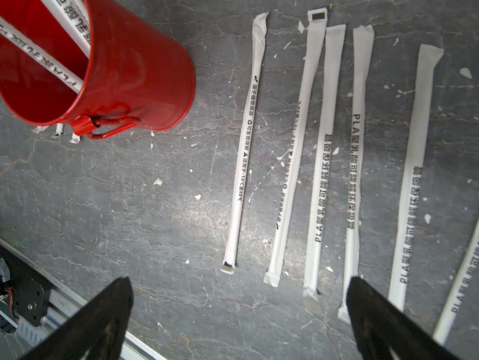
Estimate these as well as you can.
The small handle sits 14 cm from the gripper's fingertips.
The red can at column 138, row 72 sits 15 cm from the gripper's fingertips.
